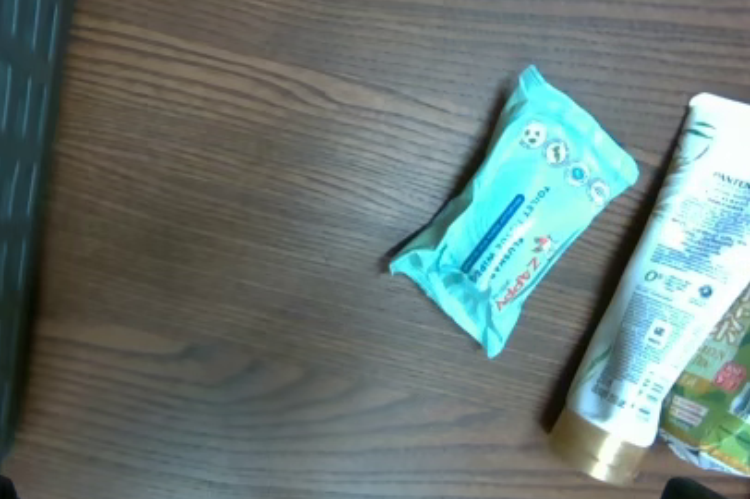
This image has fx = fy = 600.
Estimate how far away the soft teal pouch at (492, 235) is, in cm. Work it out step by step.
Physical size ≈ 12.3 cm
Opposite edges: (439, 303), (588, 115)
Size in pixels = √((588 − 439)² + (303 − 115)²) = 240 px
Depth = focal length × physical size ÷ size in pixels = 600 × 12.3 ÷ 240 = 30.8 cm
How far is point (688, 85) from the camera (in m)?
0.33
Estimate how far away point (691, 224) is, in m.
0.31
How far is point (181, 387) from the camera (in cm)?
35.3
